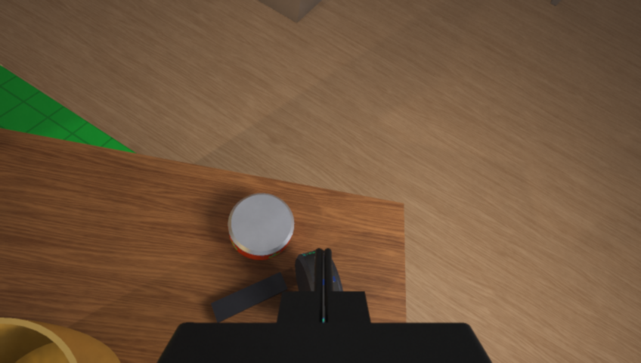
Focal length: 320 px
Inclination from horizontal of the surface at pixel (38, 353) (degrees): 1
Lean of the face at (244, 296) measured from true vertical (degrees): 90
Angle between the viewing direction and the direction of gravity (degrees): 29
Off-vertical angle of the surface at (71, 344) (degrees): 0
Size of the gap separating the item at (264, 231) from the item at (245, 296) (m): 0.022
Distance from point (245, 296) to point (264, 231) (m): 0.081
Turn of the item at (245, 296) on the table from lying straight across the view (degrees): 26
